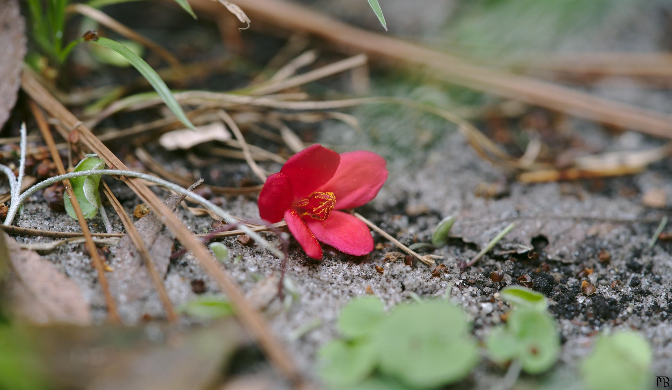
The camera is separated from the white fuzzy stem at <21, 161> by 12.7 centimeters.
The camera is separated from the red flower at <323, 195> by 12.9 centimeters.
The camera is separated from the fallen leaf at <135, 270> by 11.3 centimeters.
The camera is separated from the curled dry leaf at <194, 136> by 15.5 centimeters.
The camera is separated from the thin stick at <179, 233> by 11.4 centimeters.
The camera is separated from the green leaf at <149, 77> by 12.2 centimeters.
